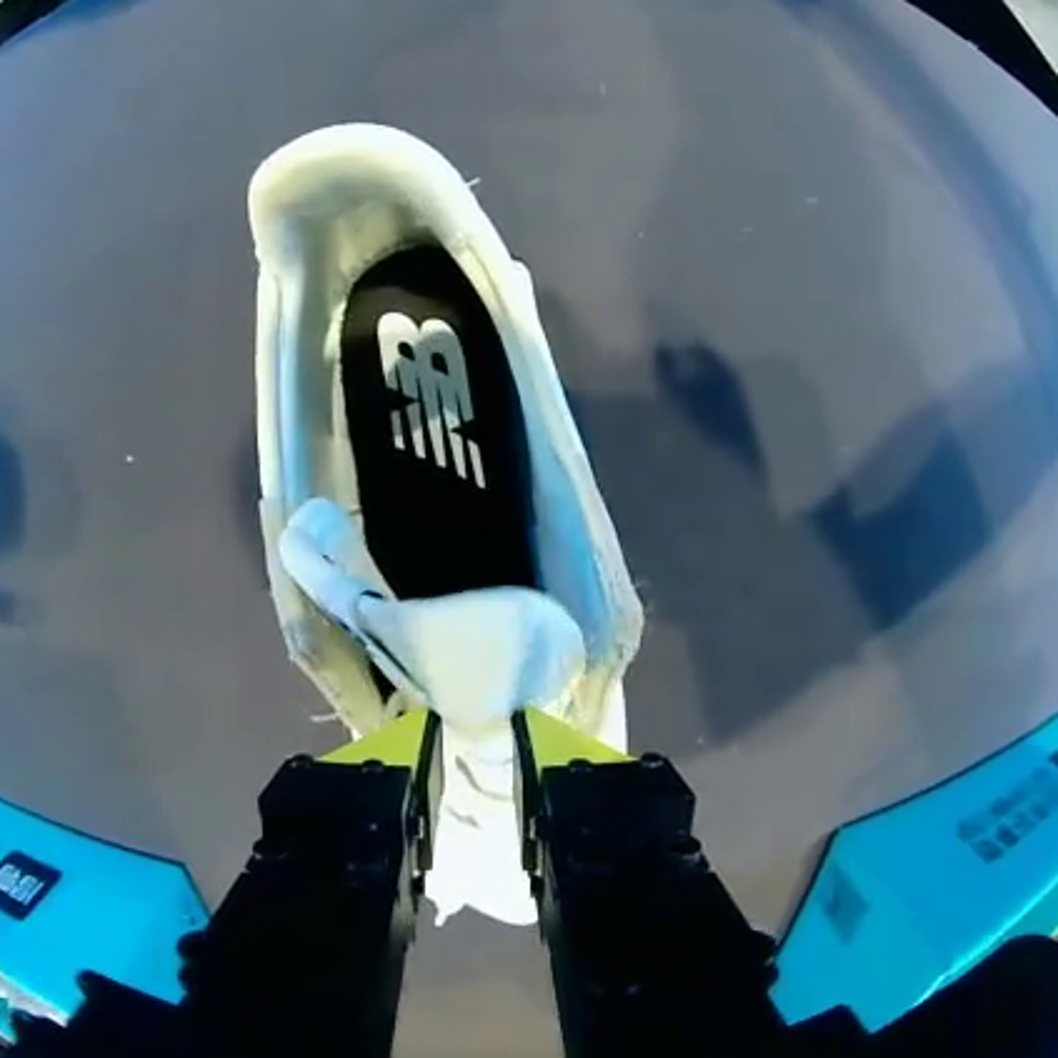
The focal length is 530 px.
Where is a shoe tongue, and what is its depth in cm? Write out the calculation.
Position in the image: (496, 651)
Opposite edges: (395, 665), (584, 648)
Apparent span = sqrt((584 - 395)^2 + (665 - 648)^2) = 190 px
Real span: about 4.2 cm
Depth = focal length * real span / apparent span = 530 * 4.2 / 190 = 11.7 cm
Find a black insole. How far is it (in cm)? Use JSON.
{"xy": [423, 371], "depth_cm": 16.4}
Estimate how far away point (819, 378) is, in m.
0.203
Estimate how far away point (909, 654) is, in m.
0.218
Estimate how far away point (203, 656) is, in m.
0.217
